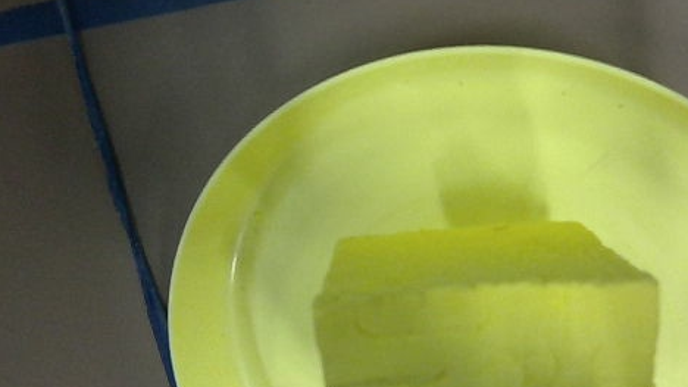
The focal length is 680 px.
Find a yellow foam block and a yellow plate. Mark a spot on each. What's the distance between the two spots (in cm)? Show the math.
Yellow foam block: at (487, 349), depth: about 11.9 cm
Yellow plate: at (452, 136), depth: about 18.1 cm
Offset in the image plane: about 3.9 cm
Depth offset = 18.1 - 11.9 = 6.2 cm
Distance = sqrt(offset in the image plane^2 + depth offset^2) = sqrt(3.9^2 + 6.2^2) = 7.3 cm
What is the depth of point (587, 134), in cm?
17.5
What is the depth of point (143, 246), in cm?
22.4
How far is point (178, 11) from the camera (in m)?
0.196
